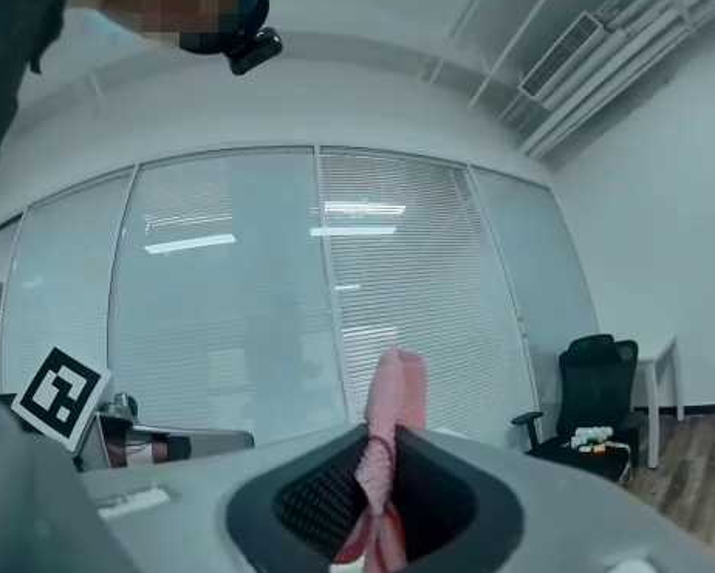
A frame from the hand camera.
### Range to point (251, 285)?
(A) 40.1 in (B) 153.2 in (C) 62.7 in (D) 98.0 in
A

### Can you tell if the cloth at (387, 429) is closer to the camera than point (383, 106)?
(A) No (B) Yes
B

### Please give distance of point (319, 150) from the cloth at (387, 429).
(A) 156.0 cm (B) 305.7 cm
A

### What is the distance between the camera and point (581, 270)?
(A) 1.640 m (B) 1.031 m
A

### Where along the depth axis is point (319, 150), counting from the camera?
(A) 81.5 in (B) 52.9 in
B

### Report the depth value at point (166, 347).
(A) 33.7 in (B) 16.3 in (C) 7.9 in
A

